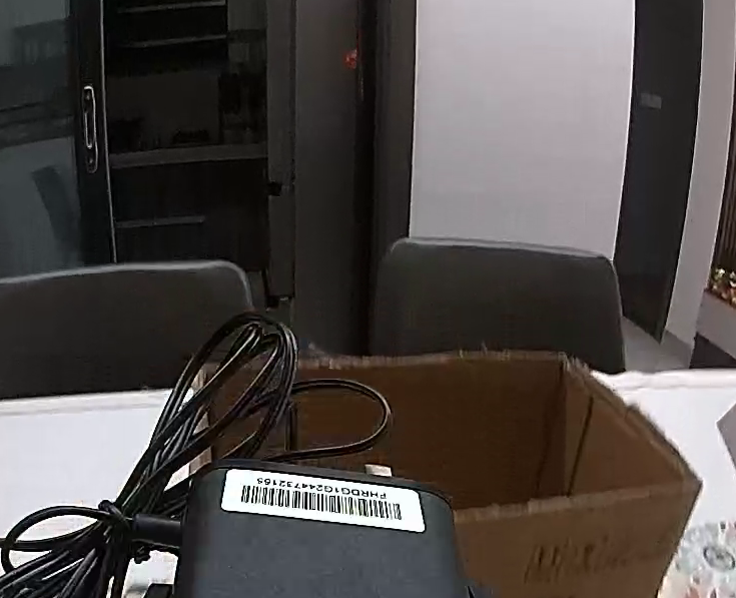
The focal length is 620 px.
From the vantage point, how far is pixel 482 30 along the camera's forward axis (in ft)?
4.456

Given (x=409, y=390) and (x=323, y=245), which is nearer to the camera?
(x=409, y=390)

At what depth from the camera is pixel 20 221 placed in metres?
1.388

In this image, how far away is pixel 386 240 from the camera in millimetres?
1495

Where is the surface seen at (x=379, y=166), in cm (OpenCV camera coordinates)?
(3.0, -32.3, 147.8)

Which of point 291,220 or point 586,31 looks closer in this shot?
point 586,31

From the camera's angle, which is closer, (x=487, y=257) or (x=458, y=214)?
(x=487, y=257)

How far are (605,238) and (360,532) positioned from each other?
5.391 ft

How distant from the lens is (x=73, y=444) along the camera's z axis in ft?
1.710

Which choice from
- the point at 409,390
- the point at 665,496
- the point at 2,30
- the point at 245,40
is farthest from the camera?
the point at 245,40

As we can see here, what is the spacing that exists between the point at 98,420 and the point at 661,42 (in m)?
3.374

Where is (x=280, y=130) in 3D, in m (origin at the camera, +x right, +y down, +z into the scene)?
(-0.219, -0.451, 1.581)

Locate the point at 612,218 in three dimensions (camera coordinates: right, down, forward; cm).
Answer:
(65.6, -24.1, 157.7)

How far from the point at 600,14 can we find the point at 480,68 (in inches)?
14.96

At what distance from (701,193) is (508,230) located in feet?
5.559

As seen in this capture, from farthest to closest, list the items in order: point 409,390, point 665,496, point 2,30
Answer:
1. point 2,30
2. point 409,390
3. point 665,496

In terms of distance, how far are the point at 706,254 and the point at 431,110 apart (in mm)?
1891

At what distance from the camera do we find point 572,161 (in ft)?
4.932

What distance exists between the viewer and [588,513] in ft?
0.744

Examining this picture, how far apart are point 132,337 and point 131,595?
0.385 m

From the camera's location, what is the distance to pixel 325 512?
0.100 meters

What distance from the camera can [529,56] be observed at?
139.5 centimetres

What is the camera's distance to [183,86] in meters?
1.920
